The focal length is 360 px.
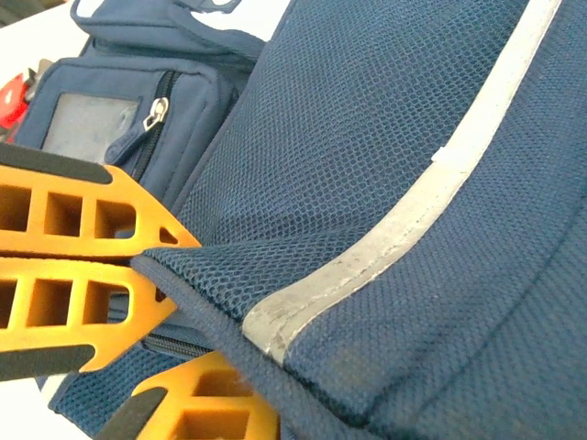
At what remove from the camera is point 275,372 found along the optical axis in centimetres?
6.4

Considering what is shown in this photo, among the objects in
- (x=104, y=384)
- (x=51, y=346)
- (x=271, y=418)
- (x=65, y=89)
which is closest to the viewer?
(x=271, y=418)

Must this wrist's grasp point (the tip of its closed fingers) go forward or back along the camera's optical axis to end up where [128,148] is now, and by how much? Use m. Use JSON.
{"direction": "forward", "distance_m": 0.122}

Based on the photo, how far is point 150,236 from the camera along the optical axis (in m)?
0.099

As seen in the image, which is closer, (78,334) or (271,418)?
(271,418)

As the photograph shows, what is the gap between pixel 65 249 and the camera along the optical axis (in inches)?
3.39

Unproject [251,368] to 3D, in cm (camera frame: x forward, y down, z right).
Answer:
(6.4, 2.7, -0.7)

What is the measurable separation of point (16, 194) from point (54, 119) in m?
0.222

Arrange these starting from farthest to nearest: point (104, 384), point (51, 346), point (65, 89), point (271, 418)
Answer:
point (65, 89)
point (104, 384)
point (51, 346)
point (271, 418)

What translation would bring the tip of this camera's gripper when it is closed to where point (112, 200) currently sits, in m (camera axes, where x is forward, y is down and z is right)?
(0.002, -0.039, -0.048)

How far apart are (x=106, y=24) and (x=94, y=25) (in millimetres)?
13

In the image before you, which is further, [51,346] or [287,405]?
[51,346]

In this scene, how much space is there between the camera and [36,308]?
0.264ft

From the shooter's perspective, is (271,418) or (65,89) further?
(65,89)

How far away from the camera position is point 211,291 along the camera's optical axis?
0.077m

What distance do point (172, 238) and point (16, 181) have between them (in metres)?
0.039

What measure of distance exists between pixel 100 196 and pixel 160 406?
2.29 inches

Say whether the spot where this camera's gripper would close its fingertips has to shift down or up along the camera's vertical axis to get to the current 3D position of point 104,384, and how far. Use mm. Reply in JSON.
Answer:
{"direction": "down", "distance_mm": 45}

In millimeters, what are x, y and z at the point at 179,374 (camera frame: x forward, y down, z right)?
(69, 30, -21)

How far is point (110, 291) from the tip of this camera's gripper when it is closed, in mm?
52

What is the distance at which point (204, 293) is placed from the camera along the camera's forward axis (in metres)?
0.077

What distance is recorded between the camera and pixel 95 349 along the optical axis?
84 mm

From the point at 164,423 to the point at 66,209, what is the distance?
66 mm

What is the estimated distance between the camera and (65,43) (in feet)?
1.418

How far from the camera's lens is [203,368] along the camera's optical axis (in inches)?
2.81

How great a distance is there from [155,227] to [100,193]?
0.016 metres

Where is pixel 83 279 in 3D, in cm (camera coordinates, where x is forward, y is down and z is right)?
(8.6, 1.5, -5.0)
